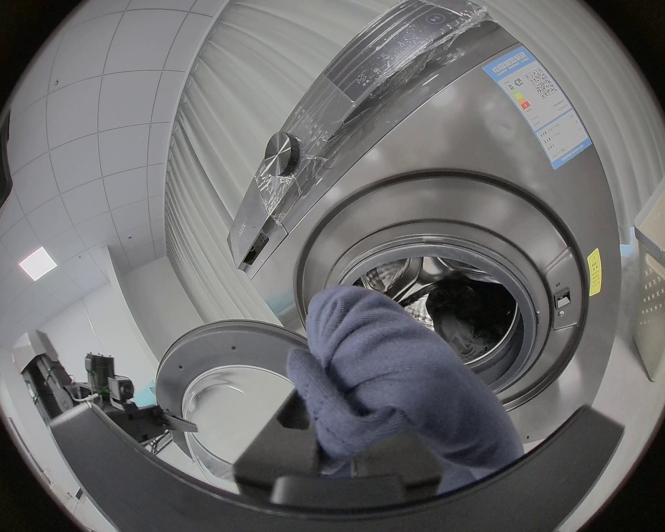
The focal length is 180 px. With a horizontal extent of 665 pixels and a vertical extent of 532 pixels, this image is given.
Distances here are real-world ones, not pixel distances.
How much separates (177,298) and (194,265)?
1852 mm

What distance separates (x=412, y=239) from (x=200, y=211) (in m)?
1.933

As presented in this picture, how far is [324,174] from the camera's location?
0.198 meters

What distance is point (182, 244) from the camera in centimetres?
222.3

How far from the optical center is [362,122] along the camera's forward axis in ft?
0.496

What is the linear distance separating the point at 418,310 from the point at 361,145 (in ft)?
1.673

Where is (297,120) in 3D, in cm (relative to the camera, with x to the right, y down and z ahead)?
(-4.4, -18.4, 18.7)

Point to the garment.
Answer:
[395, 375]

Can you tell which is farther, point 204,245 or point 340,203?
point 204,245

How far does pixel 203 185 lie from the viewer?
1251 mm

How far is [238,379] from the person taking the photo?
0.273 metres

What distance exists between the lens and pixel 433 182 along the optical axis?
151mm

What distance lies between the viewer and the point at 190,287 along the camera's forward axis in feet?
9.393

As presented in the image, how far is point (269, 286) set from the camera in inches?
14.60

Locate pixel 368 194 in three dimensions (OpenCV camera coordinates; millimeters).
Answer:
(41, -79, 192)

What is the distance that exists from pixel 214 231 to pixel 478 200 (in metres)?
1.778

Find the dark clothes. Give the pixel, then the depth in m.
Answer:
[470, 319], 0.364 m

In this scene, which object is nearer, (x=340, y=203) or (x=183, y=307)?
(x=340, y=203)

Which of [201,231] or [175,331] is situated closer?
[201,231]
